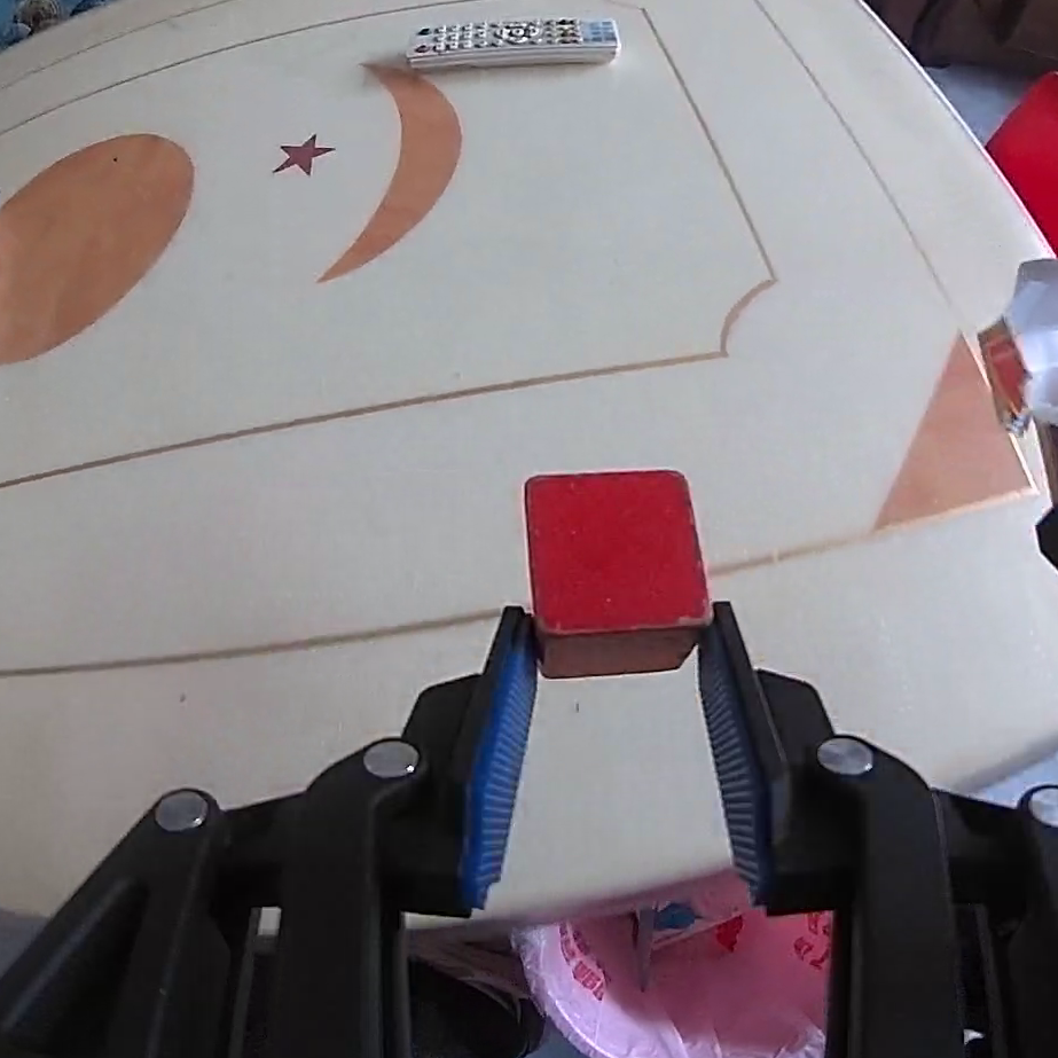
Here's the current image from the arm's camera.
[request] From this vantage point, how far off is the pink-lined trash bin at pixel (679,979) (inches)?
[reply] About 20.2 inches
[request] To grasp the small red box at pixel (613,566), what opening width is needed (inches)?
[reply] About 1.1 inches
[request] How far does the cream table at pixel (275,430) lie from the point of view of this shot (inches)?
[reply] About 11.6 inches
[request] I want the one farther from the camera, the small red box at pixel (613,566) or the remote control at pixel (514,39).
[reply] The remote control
